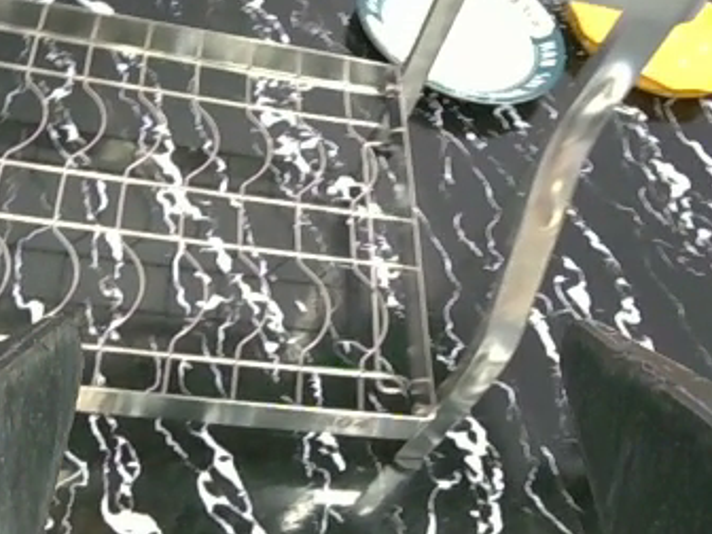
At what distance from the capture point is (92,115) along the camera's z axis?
60.9 centimetres

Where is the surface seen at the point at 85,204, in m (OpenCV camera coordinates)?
(-0.187, -0.043, 0.566)

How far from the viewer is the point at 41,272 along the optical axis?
529 mm

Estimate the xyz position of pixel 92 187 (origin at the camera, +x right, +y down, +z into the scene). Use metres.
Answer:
(-0.186, -0.056, 0.575)

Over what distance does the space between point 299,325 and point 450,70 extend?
301 millimetres

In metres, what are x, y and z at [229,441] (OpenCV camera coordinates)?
(-0.077, 0.106, 0.504)

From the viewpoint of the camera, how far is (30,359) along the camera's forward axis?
0.396 feet

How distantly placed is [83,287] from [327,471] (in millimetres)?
195

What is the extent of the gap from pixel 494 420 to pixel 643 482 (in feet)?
1.499

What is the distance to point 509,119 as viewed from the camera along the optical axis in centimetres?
73.3

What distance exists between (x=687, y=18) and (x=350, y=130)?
0.428 metres

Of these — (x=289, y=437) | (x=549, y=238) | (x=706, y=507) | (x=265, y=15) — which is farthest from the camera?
(x=265, y=15)

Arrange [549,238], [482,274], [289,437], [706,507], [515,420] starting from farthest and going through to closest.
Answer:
[482,274] → [515,420] → [289,437] → [549,238] → [706,507]

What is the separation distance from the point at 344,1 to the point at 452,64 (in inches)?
4.72

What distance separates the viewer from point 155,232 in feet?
1.869

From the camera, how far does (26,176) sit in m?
0.564

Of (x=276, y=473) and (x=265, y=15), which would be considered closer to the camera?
(x=276, y=473)

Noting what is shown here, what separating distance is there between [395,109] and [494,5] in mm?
251

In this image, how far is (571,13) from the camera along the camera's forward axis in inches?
32.43

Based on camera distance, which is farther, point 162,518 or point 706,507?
point 162,518

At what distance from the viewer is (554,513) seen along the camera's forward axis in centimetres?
53.8

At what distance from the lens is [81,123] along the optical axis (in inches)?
23.72

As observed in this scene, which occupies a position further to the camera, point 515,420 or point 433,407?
point 515,420
